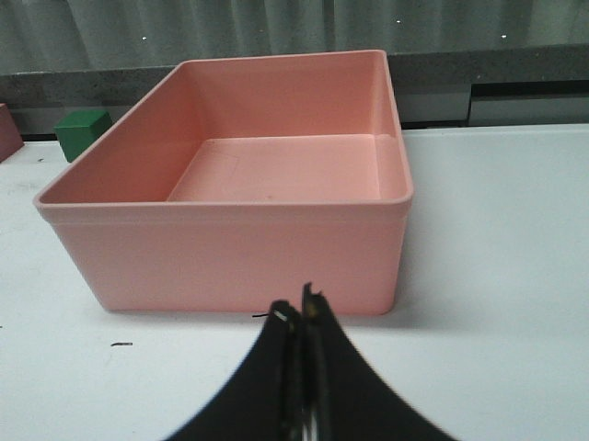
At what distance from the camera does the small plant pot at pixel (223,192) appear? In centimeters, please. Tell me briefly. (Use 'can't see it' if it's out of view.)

can't see it

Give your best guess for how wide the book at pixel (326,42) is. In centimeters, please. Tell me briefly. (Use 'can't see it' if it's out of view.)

can't see it

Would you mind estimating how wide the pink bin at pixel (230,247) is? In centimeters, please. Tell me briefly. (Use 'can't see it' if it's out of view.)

Best guess: 23.8 centimeters.

